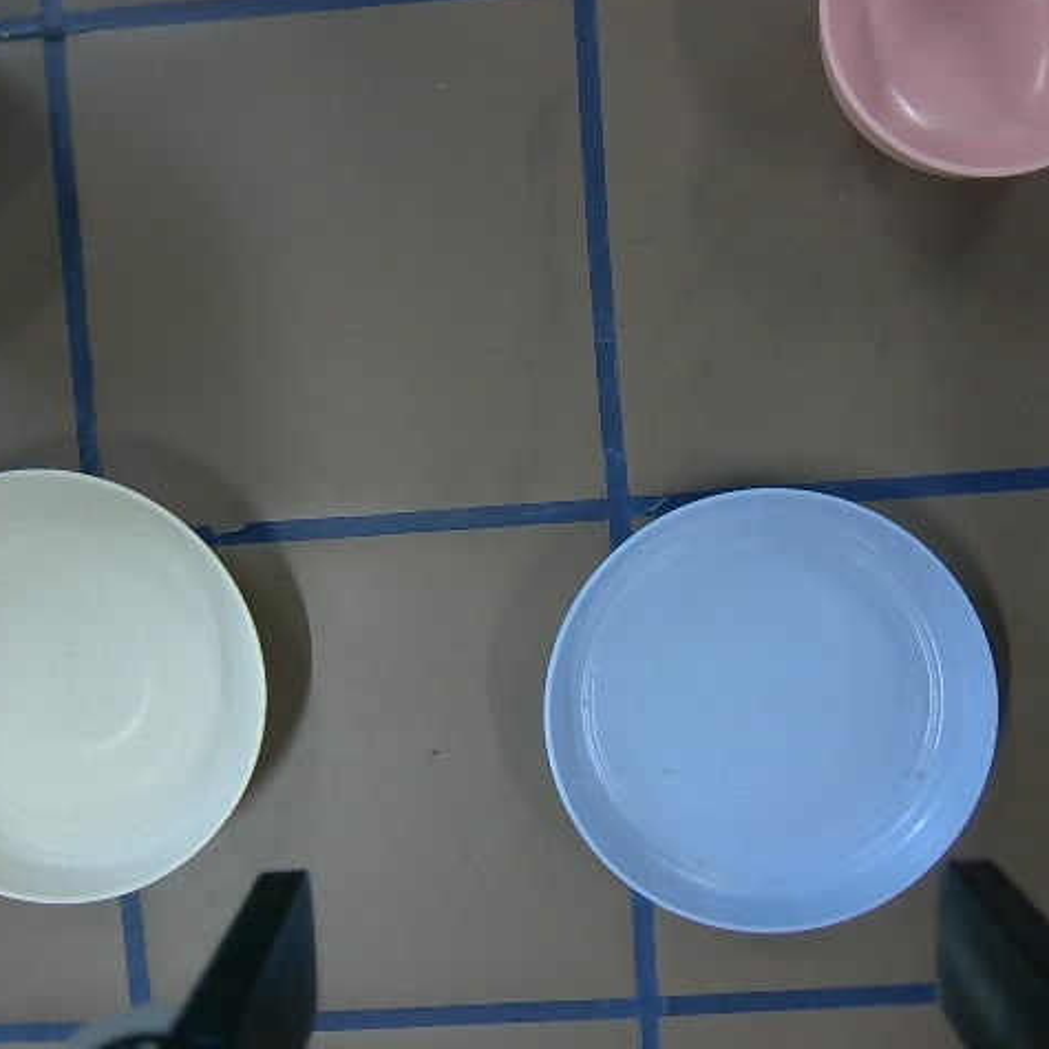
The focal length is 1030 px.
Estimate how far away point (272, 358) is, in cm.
47.5
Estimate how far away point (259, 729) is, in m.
0.464
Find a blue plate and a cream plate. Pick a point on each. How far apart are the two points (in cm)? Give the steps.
Blue plate: pixel (769, 707), depth: about 47.4 cm
Cream plate: pixel (47, 685), depth: about 48.4 cm
Difference across the image: about 33.8 cm
Depth difference = 48.4 - 47.4 = 1.0 cm
Total distance = sqrt(difference across the image^2 + depth difference^2) = sqrt(33.8^2 + 1.0^2) = 33.8 cm
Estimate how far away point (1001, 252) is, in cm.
46.0
